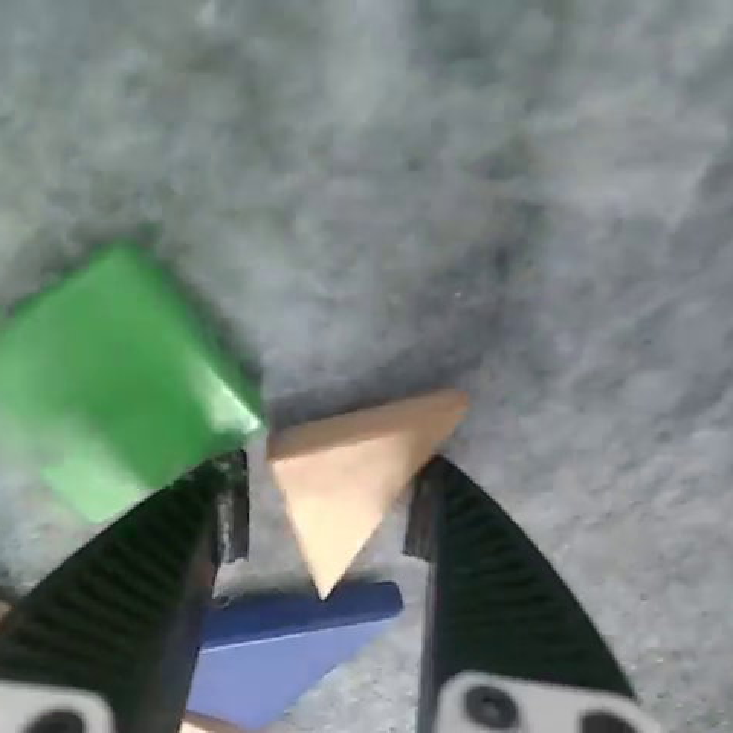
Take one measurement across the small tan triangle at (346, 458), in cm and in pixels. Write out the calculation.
Real size ≈ 2.0 cm
Edge pixels: (302, 424), (396, 497)
Size in pixels = √((396 - 302)² + (497 - 424)²) = 119 px
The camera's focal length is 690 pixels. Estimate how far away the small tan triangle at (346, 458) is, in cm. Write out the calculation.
Depth = focal length · real size / size in pixels = 690 · 2.0 / 119 = 11.6 cm
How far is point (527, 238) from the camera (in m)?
0.10
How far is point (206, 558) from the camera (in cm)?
10.8
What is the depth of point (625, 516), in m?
0.13
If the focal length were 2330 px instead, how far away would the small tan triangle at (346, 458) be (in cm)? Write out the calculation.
Depth = focal length · real size / size in pixels = 2330 · 2.0 / 119 = 39.2 cm
